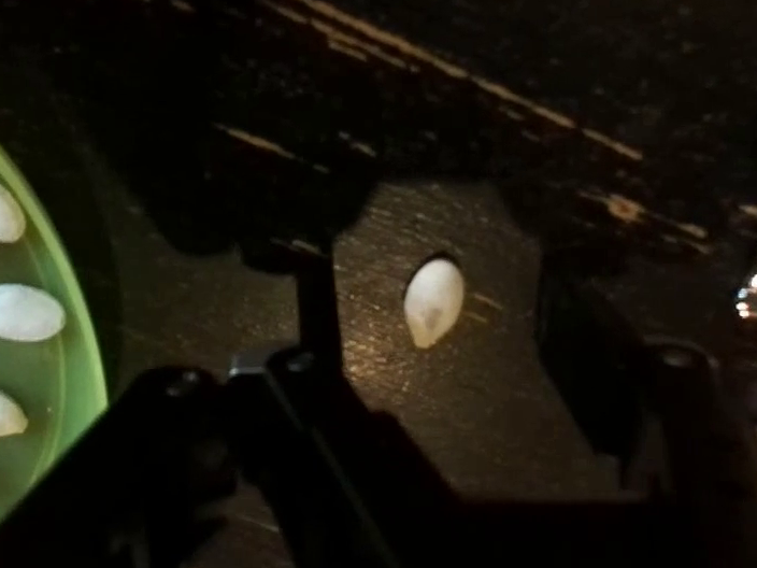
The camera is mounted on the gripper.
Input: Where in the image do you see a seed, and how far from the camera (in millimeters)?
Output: <436, 300>, 172 mm
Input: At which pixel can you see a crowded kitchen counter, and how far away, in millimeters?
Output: I don't see any crowded kitchen counter in this image.
